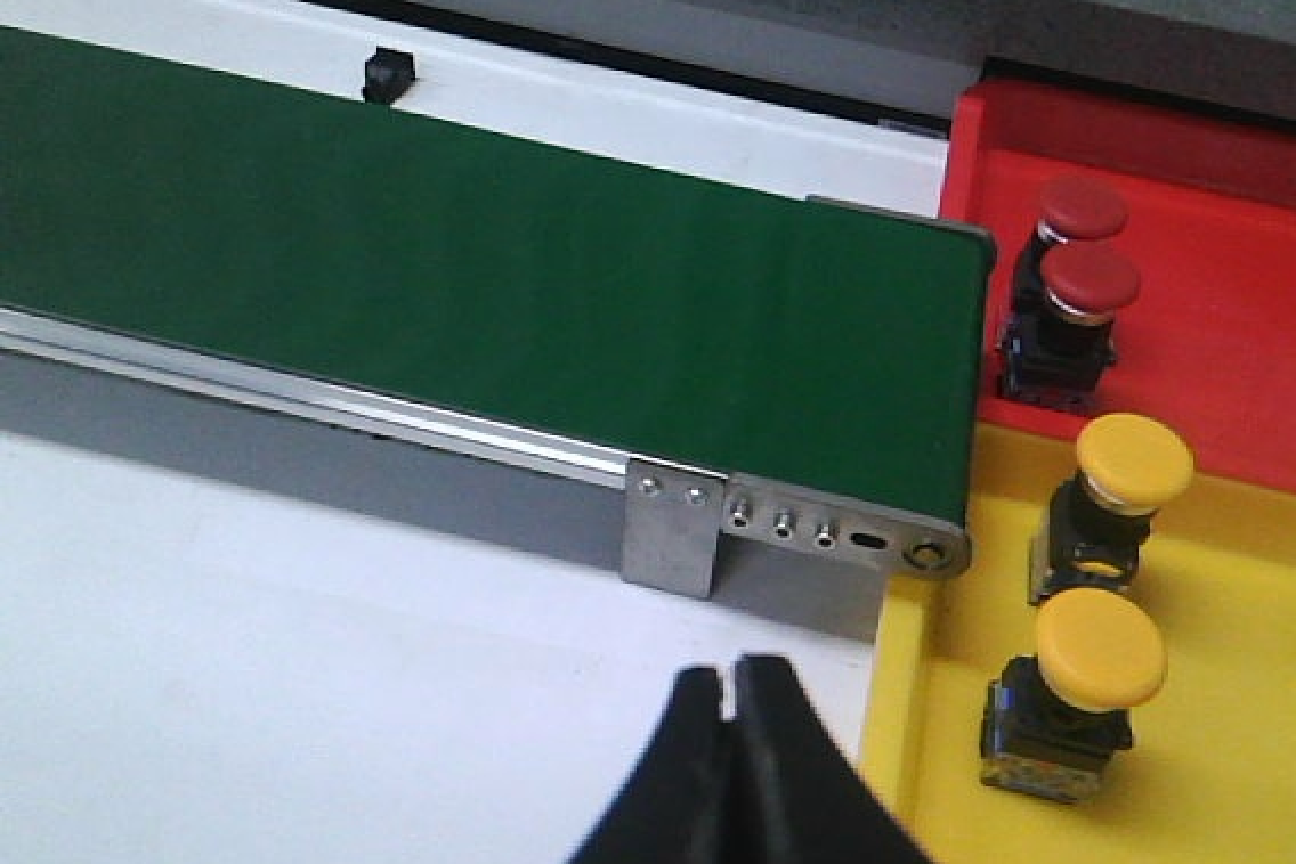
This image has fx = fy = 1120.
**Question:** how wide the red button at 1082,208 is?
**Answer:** 3.4 centimeters

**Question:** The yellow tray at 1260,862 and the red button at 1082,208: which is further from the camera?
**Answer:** the red button

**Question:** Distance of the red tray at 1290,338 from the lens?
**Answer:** 53.0 centimeters

